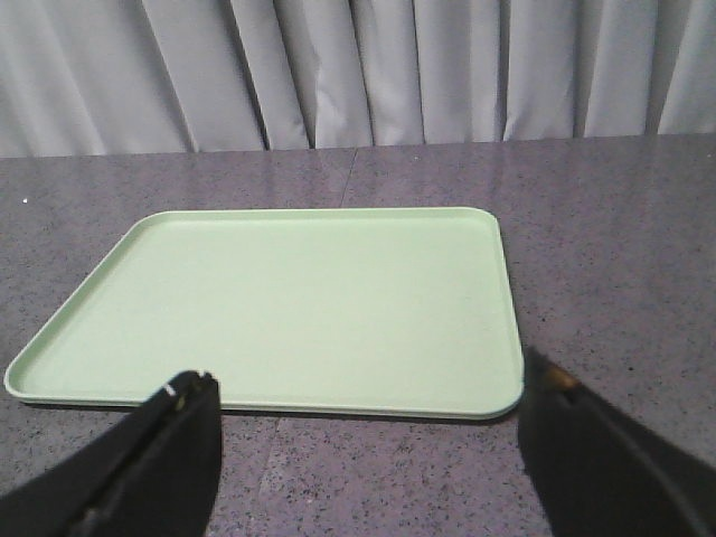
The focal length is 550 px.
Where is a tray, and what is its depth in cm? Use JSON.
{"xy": [324, 310], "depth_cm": 45.4}
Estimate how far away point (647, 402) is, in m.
0.358
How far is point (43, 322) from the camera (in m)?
0.484
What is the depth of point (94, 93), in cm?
76.6
